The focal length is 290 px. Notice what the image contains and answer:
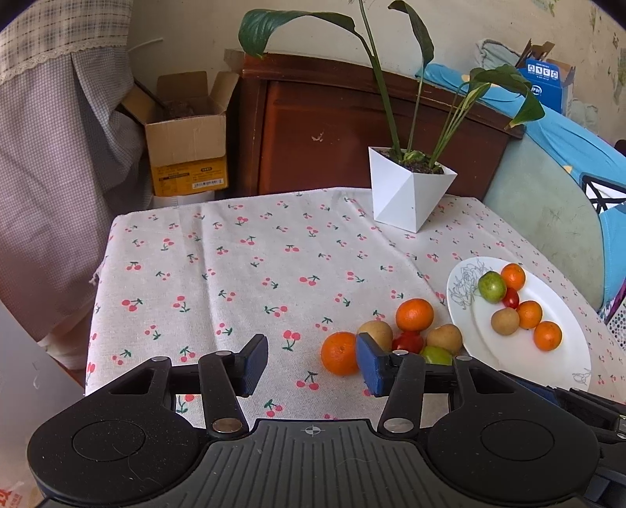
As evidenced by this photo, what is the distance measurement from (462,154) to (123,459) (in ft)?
1.715

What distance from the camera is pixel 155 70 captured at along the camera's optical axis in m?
0.475

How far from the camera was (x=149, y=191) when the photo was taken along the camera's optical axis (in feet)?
1.398

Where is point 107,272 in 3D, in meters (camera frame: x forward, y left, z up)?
(0.215, 0.186, -0.003)

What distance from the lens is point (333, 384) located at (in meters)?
0.186

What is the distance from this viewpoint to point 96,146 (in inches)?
10.99

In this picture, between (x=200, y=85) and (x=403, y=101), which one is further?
(x=200, y=85)

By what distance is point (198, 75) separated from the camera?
527 millimetres

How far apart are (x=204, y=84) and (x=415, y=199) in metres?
0.564

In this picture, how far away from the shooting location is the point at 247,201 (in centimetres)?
33.9

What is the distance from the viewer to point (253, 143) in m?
0.313

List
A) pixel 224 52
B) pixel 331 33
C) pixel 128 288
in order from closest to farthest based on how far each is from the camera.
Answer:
pixel 128 288, pixel 224 52, pixel 331 33

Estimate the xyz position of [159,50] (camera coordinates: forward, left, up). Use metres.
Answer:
(0.447, 0.349, 0.494)

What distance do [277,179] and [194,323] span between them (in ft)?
0.713

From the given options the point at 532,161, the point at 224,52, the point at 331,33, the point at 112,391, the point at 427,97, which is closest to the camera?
the point at 112,391

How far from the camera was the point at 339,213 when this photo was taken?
1.182ft

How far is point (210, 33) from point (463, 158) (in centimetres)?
59.8

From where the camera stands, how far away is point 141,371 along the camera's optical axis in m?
0.079

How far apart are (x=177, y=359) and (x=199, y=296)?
0.060m

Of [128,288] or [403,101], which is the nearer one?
[128,288]

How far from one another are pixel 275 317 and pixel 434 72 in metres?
0.734

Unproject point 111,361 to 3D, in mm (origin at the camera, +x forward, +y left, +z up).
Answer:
(159, 139, -63)
